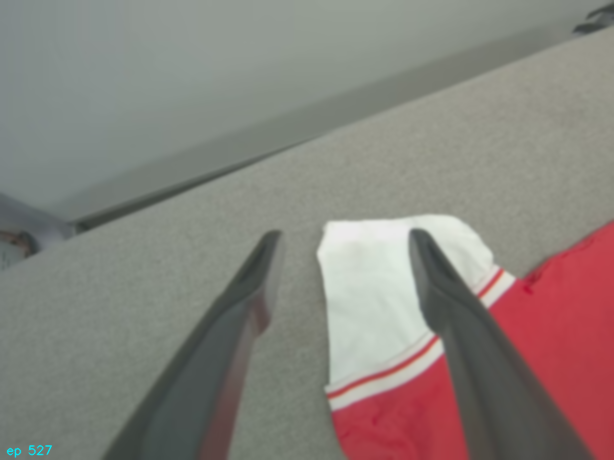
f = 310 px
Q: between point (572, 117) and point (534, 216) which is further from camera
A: point (572, 117)
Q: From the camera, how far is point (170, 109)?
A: 16.7 in
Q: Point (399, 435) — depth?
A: 7.9 in
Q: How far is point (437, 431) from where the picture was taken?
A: 7.8 in
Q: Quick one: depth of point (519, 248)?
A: 9.4 in
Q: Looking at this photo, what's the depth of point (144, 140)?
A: 18.0 in
